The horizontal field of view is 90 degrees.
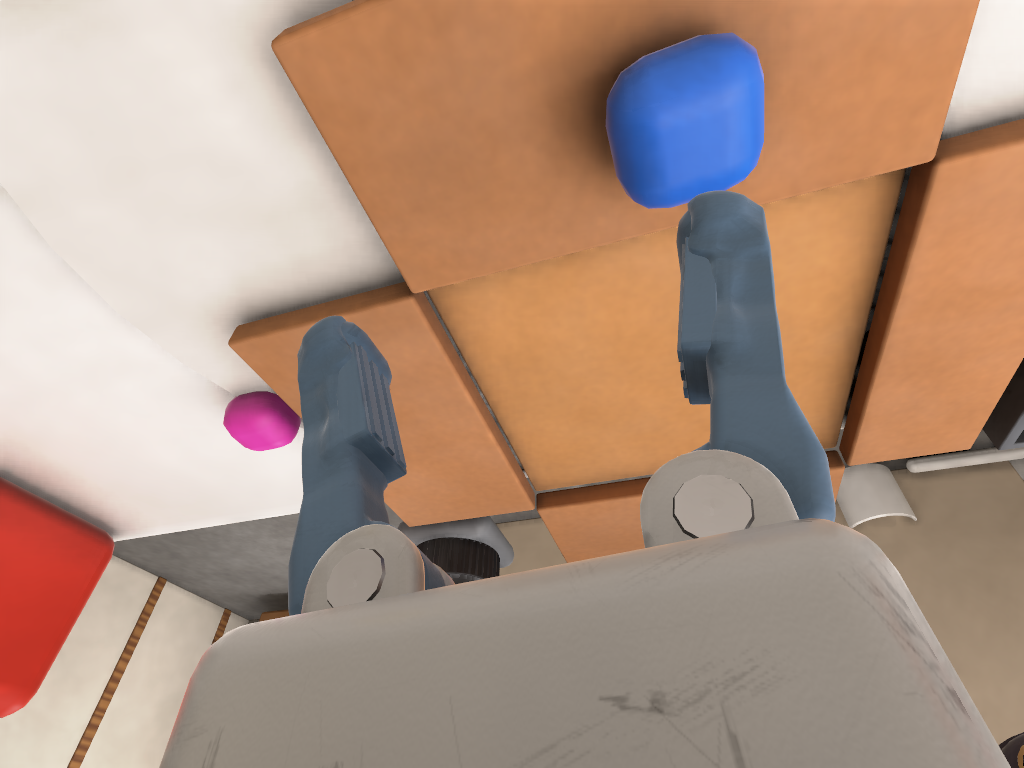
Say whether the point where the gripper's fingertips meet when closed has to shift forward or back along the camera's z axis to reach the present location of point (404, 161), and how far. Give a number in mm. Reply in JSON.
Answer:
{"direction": "forward", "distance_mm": 42}

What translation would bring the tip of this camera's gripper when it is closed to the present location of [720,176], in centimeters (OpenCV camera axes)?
(5.4, -3.4, 1.6)

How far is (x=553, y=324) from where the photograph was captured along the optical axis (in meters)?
0.230

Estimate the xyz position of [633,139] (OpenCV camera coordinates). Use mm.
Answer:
(31, -63, 132)

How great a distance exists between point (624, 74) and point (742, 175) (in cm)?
4.1

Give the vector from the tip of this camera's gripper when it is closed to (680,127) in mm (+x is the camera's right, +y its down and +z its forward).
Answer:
(40, -42, 6)

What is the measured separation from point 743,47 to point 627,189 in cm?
4.1

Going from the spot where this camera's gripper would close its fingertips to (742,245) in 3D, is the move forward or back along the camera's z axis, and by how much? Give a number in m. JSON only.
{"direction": "back", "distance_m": 0.028}

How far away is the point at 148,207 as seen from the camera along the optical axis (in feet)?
0.636

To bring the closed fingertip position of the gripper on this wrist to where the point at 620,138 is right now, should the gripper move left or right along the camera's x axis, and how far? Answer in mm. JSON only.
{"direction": "right", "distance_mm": 27}

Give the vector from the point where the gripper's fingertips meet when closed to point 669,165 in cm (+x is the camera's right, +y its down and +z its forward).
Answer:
(4.0, -3.6, 1.3)

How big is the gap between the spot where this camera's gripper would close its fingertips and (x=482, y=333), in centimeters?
11.4

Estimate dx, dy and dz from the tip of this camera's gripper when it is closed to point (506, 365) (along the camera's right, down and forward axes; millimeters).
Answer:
(-4, 12, 128)

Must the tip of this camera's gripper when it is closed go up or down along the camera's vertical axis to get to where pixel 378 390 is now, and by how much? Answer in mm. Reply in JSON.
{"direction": "down", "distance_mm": 22}

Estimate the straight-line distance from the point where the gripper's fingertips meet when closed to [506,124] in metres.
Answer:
0.066

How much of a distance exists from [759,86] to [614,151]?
37mm

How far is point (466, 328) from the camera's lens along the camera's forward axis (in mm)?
232

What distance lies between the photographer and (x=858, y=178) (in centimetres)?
16.5

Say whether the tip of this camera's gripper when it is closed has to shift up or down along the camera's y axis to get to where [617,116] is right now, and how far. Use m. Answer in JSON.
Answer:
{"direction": "up", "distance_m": 0.047}

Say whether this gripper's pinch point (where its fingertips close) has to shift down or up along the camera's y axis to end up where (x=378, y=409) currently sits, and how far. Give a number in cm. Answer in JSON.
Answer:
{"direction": "down", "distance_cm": 2.6}
